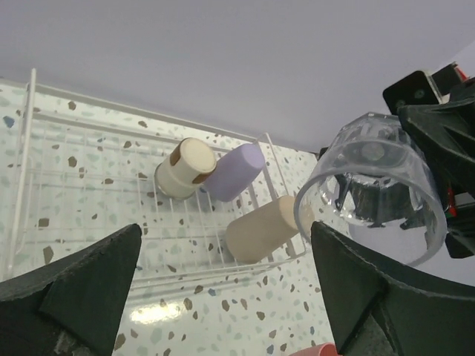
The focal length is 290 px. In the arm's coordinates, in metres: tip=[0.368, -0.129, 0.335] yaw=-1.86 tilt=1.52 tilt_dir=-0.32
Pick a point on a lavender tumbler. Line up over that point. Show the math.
Lavender tumbler: at (240, 167)
Where the gripper would land: (85, 333)
Error right in the picture ≈ 0.142 m
Error up in the picture ≈ 0.249 m
Picture right, in the arm's axes = (cos(yaw), sin(yaw)) = (cos(-1.86), sin(-1.86)) = (-0.285, -0.958)
Picture up, in the arm's axes = (-sin(yaw), cos(yaw)) = (0.958, -0.285)
Move = error right · picture right + error up · picture up = 0.142 · (-0.285, -0.958) + 0.249 · (0.958, -0.285) = (0.198, -0.207) m
Goal = tip + move = (0.368, -0.129) + (0.198, -0.207) = (0.566, -0.336) m
Distance to move = √(0.198² + (-0.207)²) = 0.286 m
Already lined up (within 0.02 m)? 0.286 ≥ 0.02, so no
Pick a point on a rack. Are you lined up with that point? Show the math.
Rack: at (83, 174)
Where the gripper would land: (85, 333)
Error right in the picture ≈ -0.072 m
Error up in the picture ≈ 0.222 m
Picture right, in the arm's axes = (cos(yaw), sin(yaw)) = (cos(-1.86), sin(-1.86)) = (-0.285, -0.958)
Picture up, in the arm's axes = (-sin(yaw), cos(yaw)) = (0.958, -0.285)
Move = error right · picture right + error up · picture up = -0.072 · (-0.285, -0.958) + 0.222 · (0.958, -0.285) = (0.233, 0.006) m
Goal = tip + move = (0.368, -0.129) + (0.233, 0.006) = (0.601, -0.123) m
Distance to move = √(0.233² + 0.006²) = 0.233 m
Lined up (within 0.02 m)? 0.233 ≥ 0.02, so no
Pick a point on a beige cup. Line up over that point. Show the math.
Beige cup: at (256, 233)
Where the gripper would land: (85, 333)
Error right in the picture ≈ 0.191 m
Error up in the picture ≈ 0.149 m
Picture right, in the arm's axes = (cos(yaw), sin(yaw)) = (cos(-1.86), sin(-1.86)) = (-0.285, -0.958)
Picture up, in the arm's axes = (-sin(yaw), cos(yaw)) = (0.958, -0.285)
Move = error right · picture right + error up · picture up = 0.191 · (-0.285, -0.958) + 0.149 · (0.958, -0.285) = (0.088, -0.225) m
Goal = tip + move = (0.368, -0.129) + (0.088, -0.225) = (0.456, -0.354) m
Distance to move = √(0.088² + (-0.225)²) = 0.242 m
Already lined up (within 0.02 m)? 0.242 ≥ 0.02, so no
